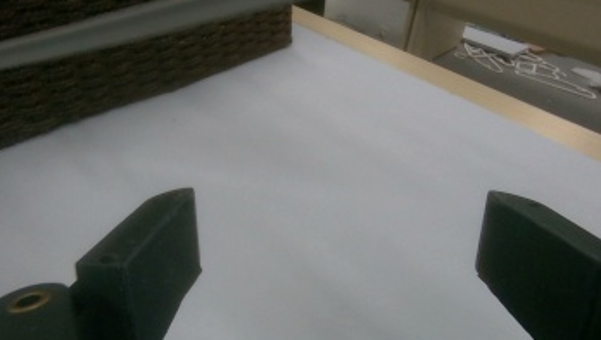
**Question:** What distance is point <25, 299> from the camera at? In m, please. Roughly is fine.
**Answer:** ~0.06 metres

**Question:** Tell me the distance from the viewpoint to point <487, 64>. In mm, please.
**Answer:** ~2079 millimetres

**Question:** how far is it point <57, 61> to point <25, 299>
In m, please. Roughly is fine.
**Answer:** ~0.32 metres

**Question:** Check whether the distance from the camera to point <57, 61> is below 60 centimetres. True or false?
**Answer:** true

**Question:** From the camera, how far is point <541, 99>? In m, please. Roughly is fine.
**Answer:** ~1.83 metres

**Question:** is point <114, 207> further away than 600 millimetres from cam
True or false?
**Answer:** false

